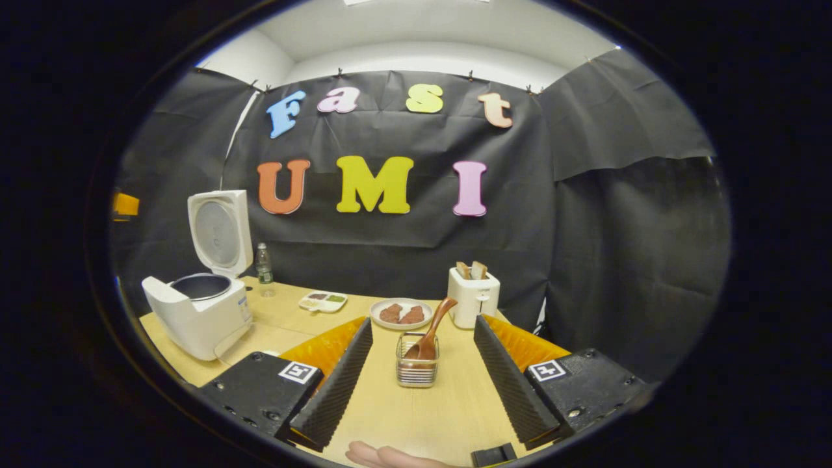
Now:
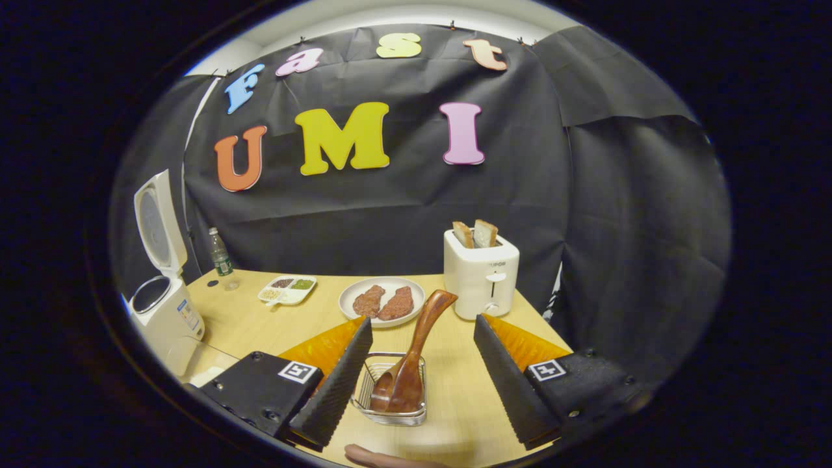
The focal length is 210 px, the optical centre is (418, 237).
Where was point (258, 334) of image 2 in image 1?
[299, 332]
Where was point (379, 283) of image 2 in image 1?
[398, 302]
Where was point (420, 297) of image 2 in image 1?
[429, 312]
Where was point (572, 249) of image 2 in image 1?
[554, 286]
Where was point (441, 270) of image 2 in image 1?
[445, 296]
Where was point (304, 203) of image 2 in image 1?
[337, 234]
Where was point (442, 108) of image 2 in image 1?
[455, 166]
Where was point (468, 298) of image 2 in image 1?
[464, 312]
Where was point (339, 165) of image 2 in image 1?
[369, 207]
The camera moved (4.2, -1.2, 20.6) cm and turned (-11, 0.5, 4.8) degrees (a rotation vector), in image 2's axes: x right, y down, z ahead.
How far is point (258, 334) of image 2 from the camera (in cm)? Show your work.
Match in image 1: (299, 332)
Lens distortion: too large to triangulate
Depth ≈ 30.6 cm
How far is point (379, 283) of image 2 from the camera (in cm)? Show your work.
Match in image 1: (398, 302)
Lens distortion: too large to triangulate
Depth ≈ 55.6 cm
